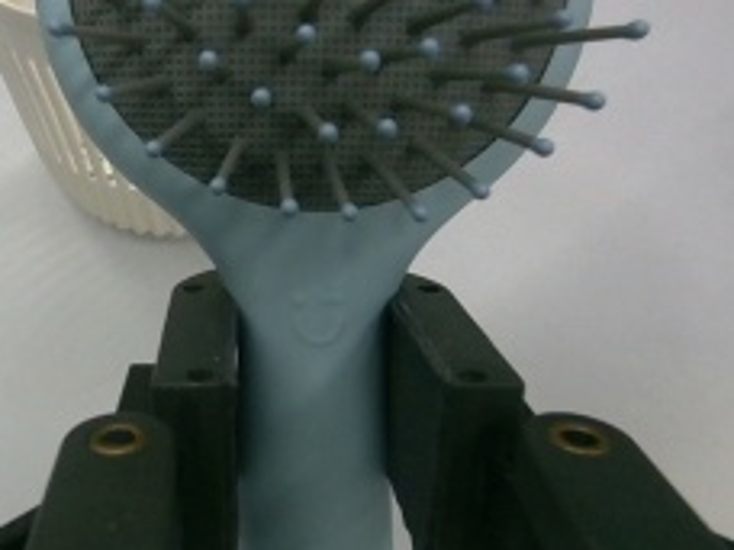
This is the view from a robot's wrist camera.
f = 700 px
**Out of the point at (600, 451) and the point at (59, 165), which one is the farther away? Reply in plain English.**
Checking the point at (600, 451) against the point at (59, 165), the farther from the camera turns out to be the point at (59, 165).

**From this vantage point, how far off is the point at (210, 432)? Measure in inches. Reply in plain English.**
The point at (210, 432) appears at a camera distance of 2.9in.

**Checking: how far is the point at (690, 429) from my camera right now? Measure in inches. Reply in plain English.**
Looking through the camera, the point at (690, 429) is about 9.4in away.

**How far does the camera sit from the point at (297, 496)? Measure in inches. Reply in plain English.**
Looking through the camera, the point at (297, 496) is about 3.5in away.

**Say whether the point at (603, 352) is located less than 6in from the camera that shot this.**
no

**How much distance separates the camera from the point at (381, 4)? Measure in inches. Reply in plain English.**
Measured from the camera, the point at (381, 4) is 3.0in away.

